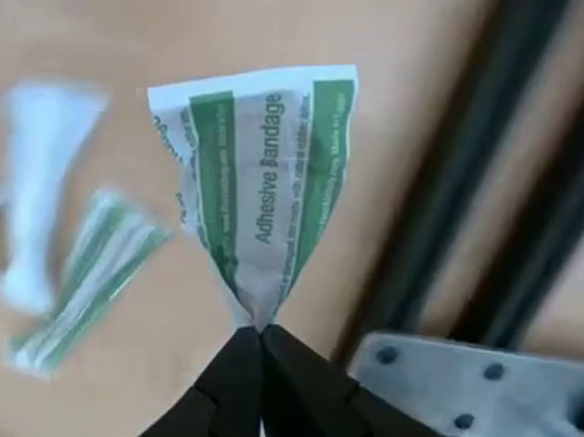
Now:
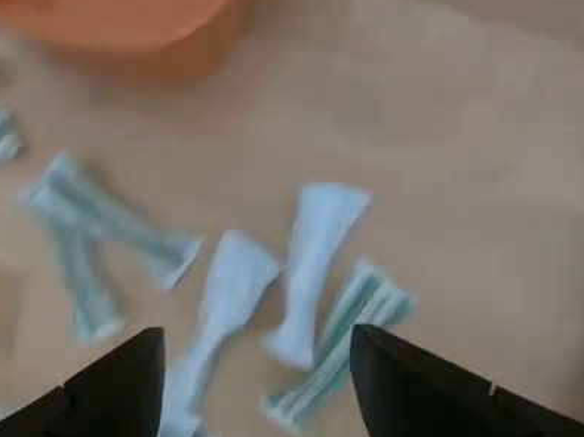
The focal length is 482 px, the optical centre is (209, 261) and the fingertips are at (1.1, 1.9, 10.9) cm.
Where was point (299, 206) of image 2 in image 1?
[11, 115]
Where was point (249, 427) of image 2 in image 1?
out of view
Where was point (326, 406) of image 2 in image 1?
[80, 345]
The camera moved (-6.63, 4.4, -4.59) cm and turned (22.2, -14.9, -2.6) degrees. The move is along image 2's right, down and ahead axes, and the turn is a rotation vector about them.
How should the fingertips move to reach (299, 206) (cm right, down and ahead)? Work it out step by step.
In image 1: (11, 115)
Lens distortion: small
Without the rotation = (11, 115) rotated by (-22.2, 14.9, 2.6) degrees = (154, 305)
Parallax in x = 154 - 299 = -145 px
Pixels from centre = 154 - 209 = -55 px
Depth = (focal length * move right - pixels from centre * move ahead) / parallax = (482 * (-6.63) - (-55) * (-4.59)) / (-145) = (-3195.66 - 252.45) / (-145) = -3448.11 / (-145) = 23.8 cm
Right of the camera = (x - centre x) * depth / focal length = (299 - 209) * 23.8 / 482 = 4.4 cm
Down from the camera = (y - centre y) * depth / focal length = (206 - 261) * 23.8 / 482 = -2.7 cm
From the fingertips = (right, down, depth) - fingertips = (4.4, -2.7, 23.8) - (1.1, 1.9, 10.9) = (3.3, -4.6, 12.9) cm
If I closed now, would that point be between the fingertips? no
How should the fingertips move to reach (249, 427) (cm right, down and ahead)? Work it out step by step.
In image 1: out of view, so can't triangulate
Depth: about 24.3 cm
Right of the camera = (x - centre x) * depth / focal length = (249 - 209) * 24.3 / 482 = 2.0 cm
Down from the camera = (y - centre y) * depth / focal length = (427 - 261) * 24.3 / 482 = 8.4 cm
From the fingertips = (right, down, depth) - fingertips = (2.0, 8.4, 24.3) - (1.1, 1.9, 10.9) = (0.9, 6.5, 13.4) cm
If I closed now, would that point be between the fingertips? no
